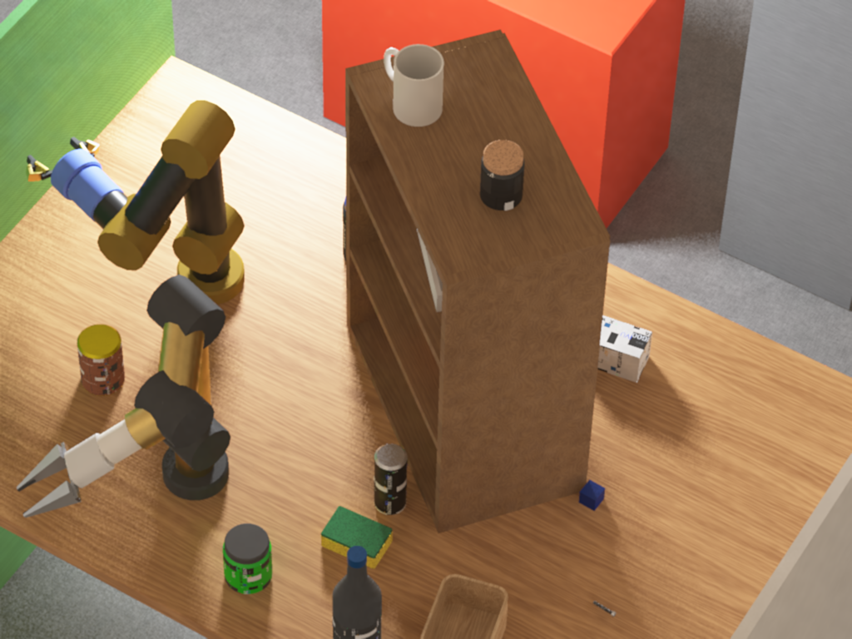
the can located at [101, 359] depth from viewpoint	5.1 m.
the bottle located at [357, 601] depth estimate	4.7 m.
the sponge located at [356, 532] to the bottle located at [357, 601] dist	0.3 m.
distance camera to the sponge located at [356, 532]	5.0 m.
distance camera to point [360, 610]	4.7 m.
range to point [221, 127]	5.1 m.
point [184, 189] range from camera	5.1 m.
the jar located at [247, 558] camera distance	4.9 m.
